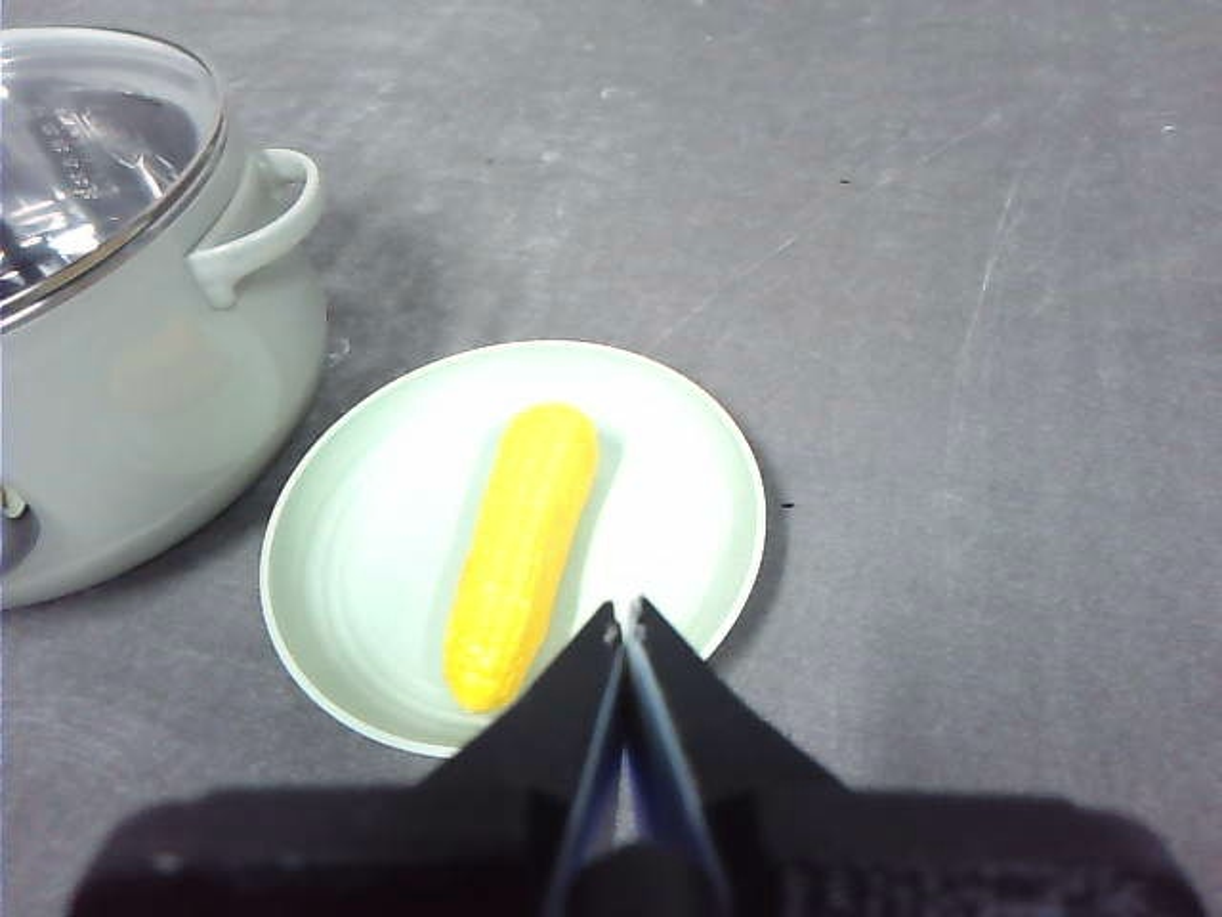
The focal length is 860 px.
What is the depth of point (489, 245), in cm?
50.2
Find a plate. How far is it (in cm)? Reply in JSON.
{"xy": [371, 524], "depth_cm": 37.0}
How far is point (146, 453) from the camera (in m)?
0.32
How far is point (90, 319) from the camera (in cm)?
28.4
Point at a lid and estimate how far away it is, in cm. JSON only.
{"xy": [111, 113], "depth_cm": 40.1}
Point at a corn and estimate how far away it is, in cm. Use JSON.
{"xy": [541, 478], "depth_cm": 33.5}
